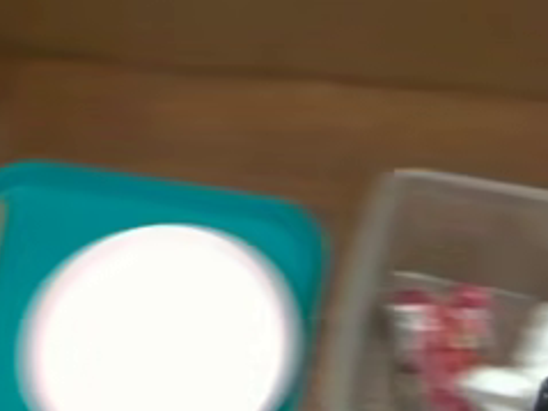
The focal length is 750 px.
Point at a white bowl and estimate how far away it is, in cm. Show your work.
Position in the image: (161, 329)
Edges: (19, 346), (299, 346)
Size in the image = 299 - 19 = 280 px
Real size: about 19.3 cm
Distance from the camera = focal length * real size / size in the image = 750 * 19.3 / 280 = 51.7 cm
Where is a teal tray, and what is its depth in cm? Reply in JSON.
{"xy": [69, 203], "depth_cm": 64.0}
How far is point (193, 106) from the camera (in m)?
0.70
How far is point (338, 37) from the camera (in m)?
0.66
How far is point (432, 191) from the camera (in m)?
0.48
